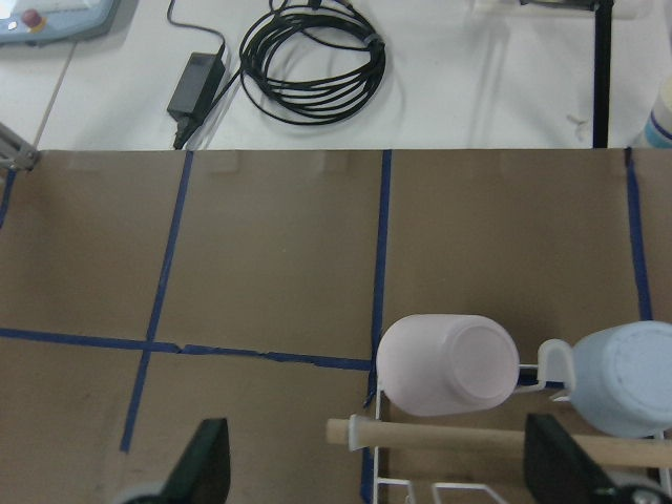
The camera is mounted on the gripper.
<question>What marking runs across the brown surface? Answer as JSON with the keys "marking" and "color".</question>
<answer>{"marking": "crossing lines of tape", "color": "dark blue"}</answer>
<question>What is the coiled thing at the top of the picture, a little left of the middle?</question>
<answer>It is a coiled black cable.</answer>
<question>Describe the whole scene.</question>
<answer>A brown work surface is divided up by lines of dark blue tape, with a white surface behind it holding a coiled black cable and a black power adapter. Two pale cups lie on their sides at the lower right, by a white wire rack and a wooden rod. Dark gripper fingers show at the bottom edge.</answer>
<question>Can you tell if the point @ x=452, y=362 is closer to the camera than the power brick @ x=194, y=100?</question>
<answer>yes</answer>
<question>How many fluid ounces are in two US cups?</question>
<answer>16 fluid ounces</answer>
